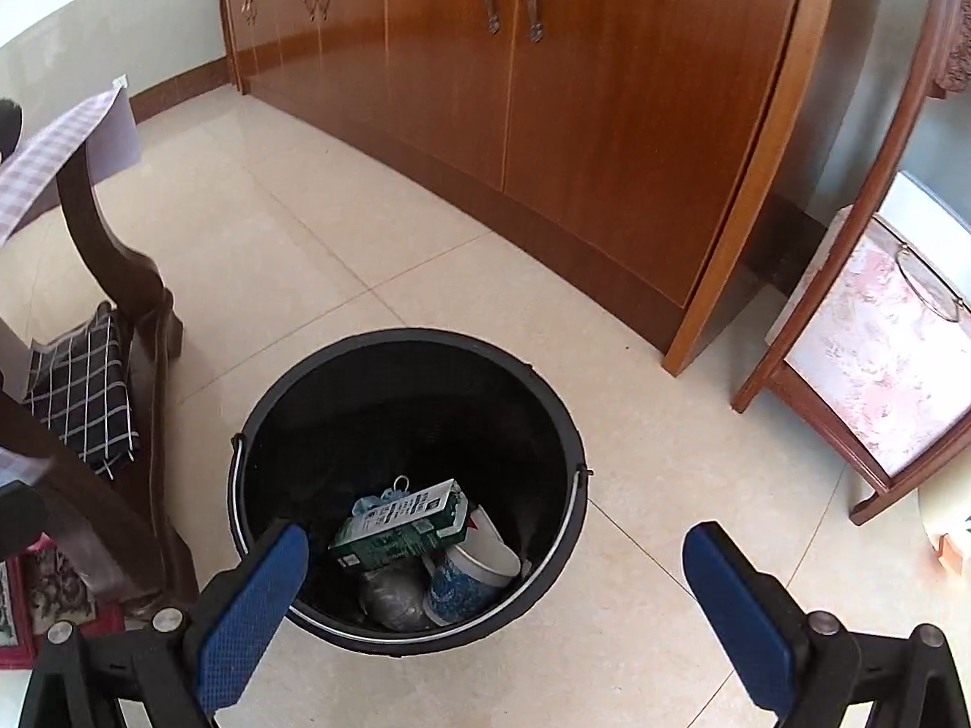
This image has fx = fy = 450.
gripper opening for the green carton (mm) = 53
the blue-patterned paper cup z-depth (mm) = 374
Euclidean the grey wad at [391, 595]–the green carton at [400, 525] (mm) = 88
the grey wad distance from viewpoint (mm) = 407
